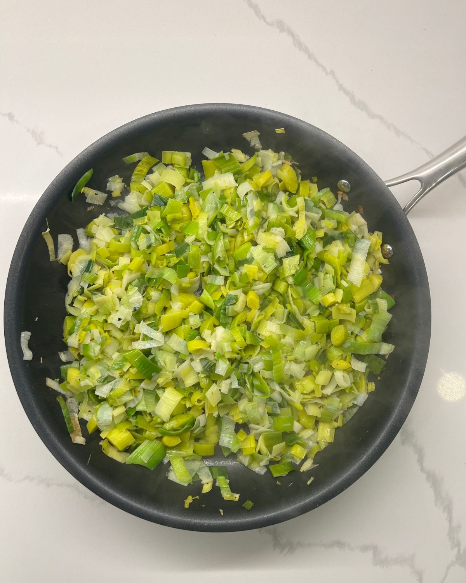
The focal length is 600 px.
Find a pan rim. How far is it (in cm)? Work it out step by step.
Location: (53, 435)
Endpoints: (32, 211), (370, 465)
Span in the image = √((370 − 32)² + (465 − 211)²) = 423 px
Physical span ≈ 28.7 cm
Distance = focal length × physical span ÷ span in the image = 600 × 28.7 ÷ 423 = 40.7 cm
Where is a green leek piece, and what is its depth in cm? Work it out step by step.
Location: (148, 454)
Endpoints: (126, 461), (165, 447)
Span in the image = √((165 − 126)² + (461 − 447)²) = 41 px
Physical span ≈ 2.9 cm
Distance = focal length × physical span ÷ span in the image = 600 × 2.9 ÷ 41 = 42.4 cm
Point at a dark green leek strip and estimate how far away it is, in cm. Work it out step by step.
Location: (367, 348)
Endpoints: (343, 347), (393, 348)
Span in the image = √((393 − 343)² + (348 − 347)²) = 50 px
Physical span ≈ 3.6 cm
Distance = focal length × physical span ÷ span in the image = 600 × 3.6 ÷ 50 = 43.2 cm
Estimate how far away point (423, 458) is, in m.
0.468
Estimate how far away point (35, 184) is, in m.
0.471
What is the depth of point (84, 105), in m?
0.478
